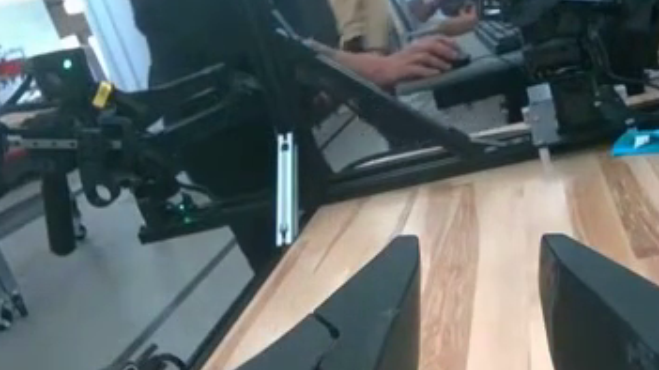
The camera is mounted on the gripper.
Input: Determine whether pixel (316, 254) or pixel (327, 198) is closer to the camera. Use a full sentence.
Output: For pixel (316, 254) versus pixel (327, 198), closer to the camera is pixel (316, 254).
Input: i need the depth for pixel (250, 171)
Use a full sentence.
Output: From the viewpoint of this photo, pixel (250, 171) is 0.955 m away.
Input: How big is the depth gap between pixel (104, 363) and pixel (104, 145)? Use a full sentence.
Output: The distance from the camera to pixel (104, 363) minus the distance to pixel (104, 145) comes out to 1.928 m.
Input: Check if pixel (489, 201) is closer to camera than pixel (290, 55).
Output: yes
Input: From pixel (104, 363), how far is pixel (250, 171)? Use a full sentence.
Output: The estimated distance from pixel (250, 171) to pixel (104, 363) is 2.185 m.
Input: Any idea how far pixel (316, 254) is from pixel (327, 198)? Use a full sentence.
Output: Pixel (327, 198) lies at a distance from pixel (316, 254) of about 0.165 m.
